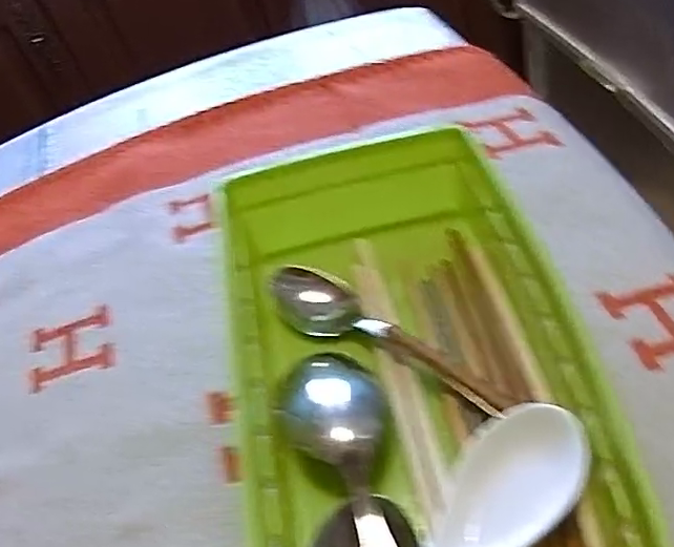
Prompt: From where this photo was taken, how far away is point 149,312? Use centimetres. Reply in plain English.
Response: Along the camera's viewing axis, point 149,312 is 30.7 cm out.

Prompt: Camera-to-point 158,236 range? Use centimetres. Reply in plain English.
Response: From where the picture was taken, point 158,236 is about 34.8 cm away.

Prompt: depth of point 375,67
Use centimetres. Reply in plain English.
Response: From the lens, point 375,67 is about 43.8 cm away.

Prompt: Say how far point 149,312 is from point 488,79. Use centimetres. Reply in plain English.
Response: The segment joining point 149,312 and point 488,79 has a length of 26.5 cm.

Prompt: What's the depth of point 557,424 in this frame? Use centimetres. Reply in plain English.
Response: From where the picture was taken, point 557,424 is about 19.9 cm away.

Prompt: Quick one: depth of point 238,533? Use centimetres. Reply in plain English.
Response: The z-distance from the camera to point 238,533 is 21.6 cm.

